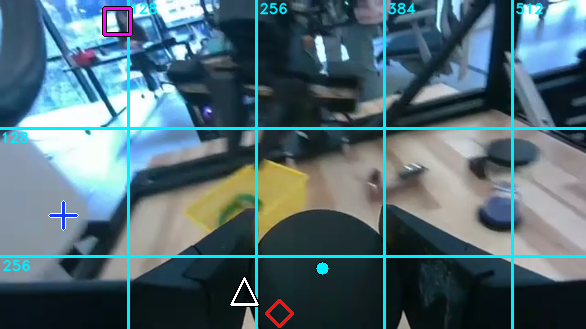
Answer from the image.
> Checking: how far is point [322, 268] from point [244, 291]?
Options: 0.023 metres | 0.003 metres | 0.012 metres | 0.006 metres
0.023 metres
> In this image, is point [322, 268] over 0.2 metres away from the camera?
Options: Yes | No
No
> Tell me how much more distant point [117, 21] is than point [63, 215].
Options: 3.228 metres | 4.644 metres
3.228 metres
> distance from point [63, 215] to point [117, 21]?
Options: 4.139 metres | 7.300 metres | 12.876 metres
4.139 metres
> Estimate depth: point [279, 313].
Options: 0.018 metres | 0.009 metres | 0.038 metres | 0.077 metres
0.077 metres
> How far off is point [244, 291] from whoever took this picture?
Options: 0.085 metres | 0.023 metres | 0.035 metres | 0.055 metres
0.085 metres
